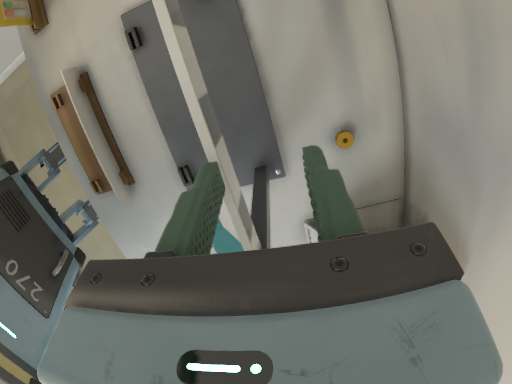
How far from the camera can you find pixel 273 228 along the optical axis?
489 millimetres

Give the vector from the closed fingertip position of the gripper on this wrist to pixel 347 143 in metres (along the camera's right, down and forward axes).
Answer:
(0.137, -0.061, 0.229)

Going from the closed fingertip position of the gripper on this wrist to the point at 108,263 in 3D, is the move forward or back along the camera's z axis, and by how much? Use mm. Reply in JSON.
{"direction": "back", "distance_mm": 79}

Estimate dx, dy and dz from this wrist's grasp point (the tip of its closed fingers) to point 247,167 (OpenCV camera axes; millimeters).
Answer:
(-17, -25, 264)

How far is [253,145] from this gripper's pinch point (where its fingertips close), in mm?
252

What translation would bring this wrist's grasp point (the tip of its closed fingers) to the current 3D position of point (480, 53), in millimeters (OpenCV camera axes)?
(205, -115, 2)

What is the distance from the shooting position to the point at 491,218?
0.197 m

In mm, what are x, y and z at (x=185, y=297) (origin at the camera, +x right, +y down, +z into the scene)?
(-17, 26, 58)

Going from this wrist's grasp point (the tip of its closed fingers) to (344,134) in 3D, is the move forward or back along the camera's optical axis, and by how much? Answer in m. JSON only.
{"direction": "forward", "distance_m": 0.222}

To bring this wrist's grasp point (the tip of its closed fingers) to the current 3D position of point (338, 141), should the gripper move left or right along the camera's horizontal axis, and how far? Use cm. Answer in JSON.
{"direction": "right", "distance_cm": 12.2}

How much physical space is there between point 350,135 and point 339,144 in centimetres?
2.2

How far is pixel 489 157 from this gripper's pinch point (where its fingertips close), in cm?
23.5

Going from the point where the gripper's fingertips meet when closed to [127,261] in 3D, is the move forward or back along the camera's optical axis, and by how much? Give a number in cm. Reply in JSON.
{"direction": "back", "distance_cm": 7.9}

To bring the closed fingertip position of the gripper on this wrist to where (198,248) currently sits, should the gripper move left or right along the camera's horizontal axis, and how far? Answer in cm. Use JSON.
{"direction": "left", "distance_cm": 2.7}

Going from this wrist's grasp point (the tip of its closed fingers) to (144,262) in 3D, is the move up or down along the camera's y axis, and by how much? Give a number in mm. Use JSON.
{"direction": "down", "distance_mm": 35}

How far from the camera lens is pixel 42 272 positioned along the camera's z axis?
396mm

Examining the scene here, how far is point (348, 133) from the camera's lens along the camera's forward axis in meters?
0.373

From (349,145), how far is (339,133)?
0.084 ft

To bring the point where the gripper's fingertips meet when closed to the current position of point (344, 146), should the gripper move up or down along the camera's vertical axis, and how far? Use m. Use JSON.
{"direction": "up", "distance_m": 0.056}

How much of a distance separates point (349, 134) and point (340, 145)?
0.022 m
